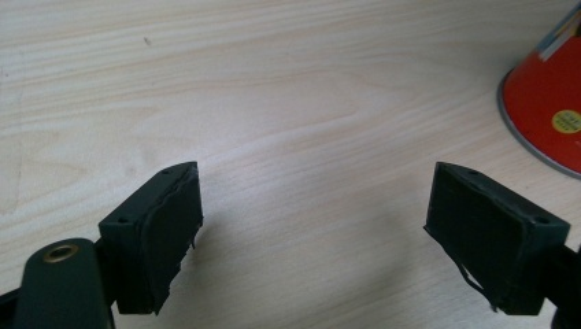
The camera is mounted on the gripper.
**From the camera, how far is the spot at pixel (292, 167)? Roughly is fine.**
About 12 cm

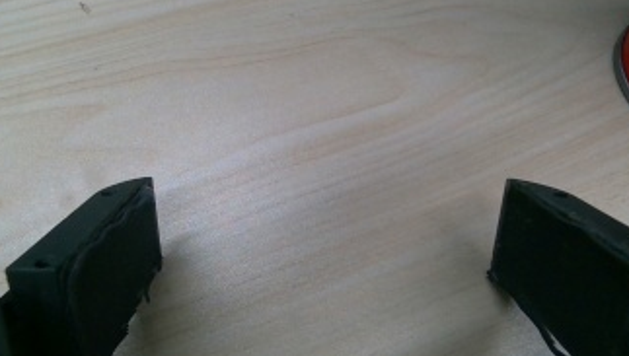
**From the camera, how far is the spot at pixel (365, 72)? Roughly is fine.**
About 13 cm

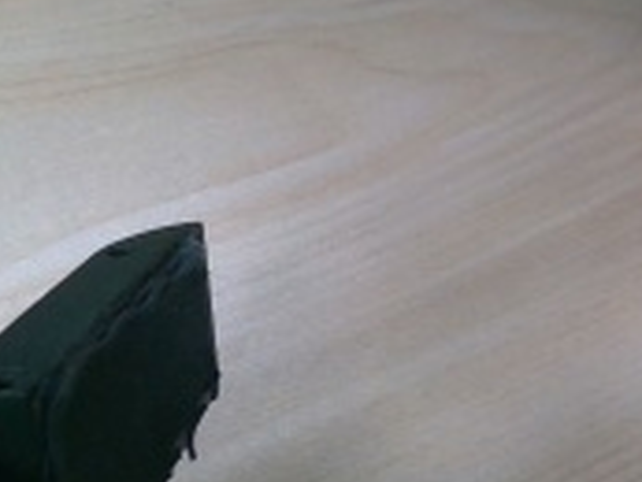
**From the camera, how far is the spot at pixel (502, 324)? Roughly is fine.**
About 13 cm

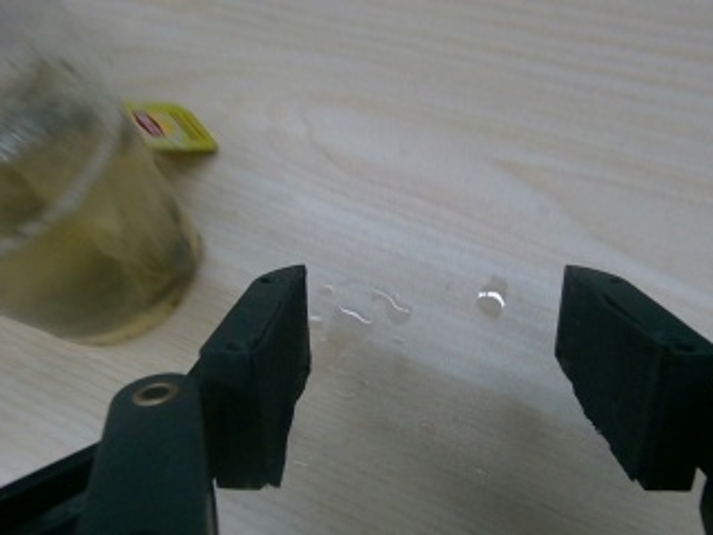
**From the camera, how far is the spot at pixel (391, 226)? Roughly is fine.**
About 14 cm

